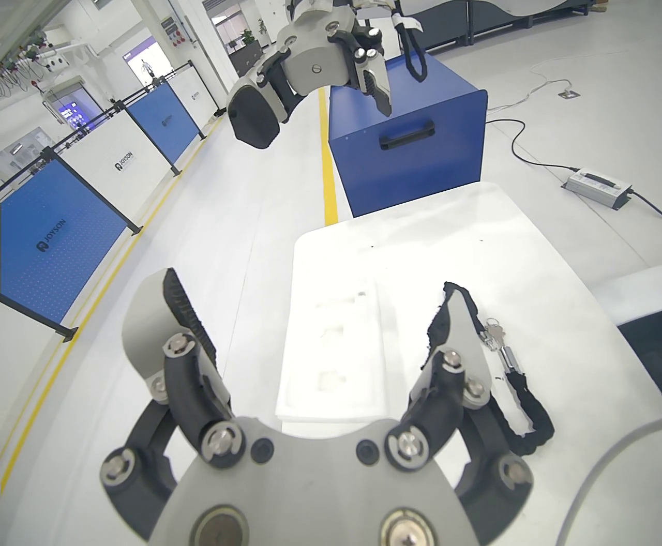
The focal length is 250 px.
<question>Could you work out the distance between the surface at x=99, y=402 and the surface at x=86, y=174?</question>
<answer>Straight line: 263.1 cm.</answer>
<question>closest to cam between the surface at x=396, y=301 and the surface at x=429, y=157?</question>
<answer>I'd say the surface at x=396, y=301.</answer>
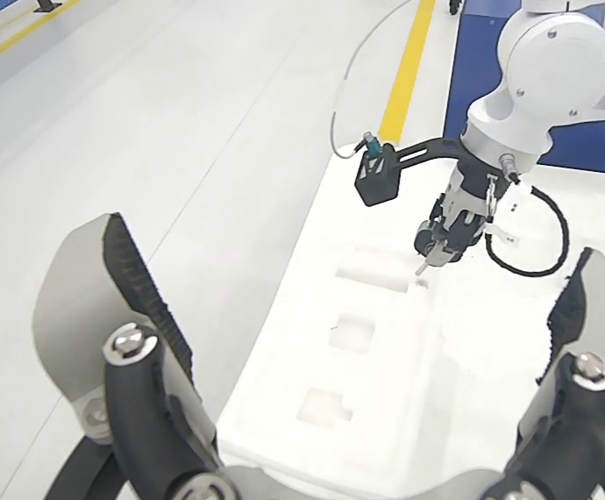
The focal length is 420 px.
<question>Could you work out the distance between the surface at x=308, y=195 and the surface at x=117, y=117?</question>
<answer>Straight line: 105.9 cm.</answer>
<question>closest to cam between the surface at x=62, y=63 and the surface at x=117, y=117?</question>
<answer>I'd say the surface at x=117, y=117.</answer>
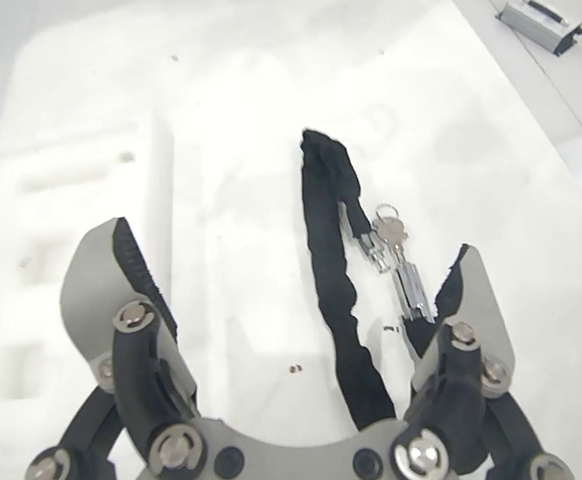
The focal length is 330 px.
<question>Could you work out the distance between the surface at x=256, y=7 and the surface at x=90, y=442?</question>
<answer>Straight line: 50.9 cm.</answer>
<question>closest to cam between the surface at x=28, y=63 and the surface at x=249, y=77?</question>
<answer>I'd say the surface at x=249, y=77.</answer>
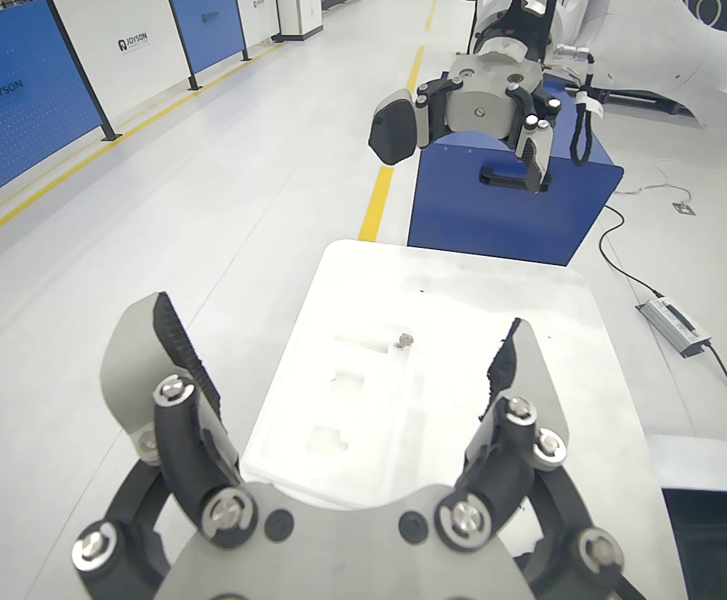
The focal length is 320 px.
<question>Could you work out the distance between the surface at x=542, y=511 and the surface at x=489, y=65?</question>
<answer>Straight line: 30.6 cm.</answer>
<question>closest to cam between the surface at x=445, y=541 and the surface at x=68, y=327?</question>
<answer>I'd say the surface at x=445, y=541.</answer>
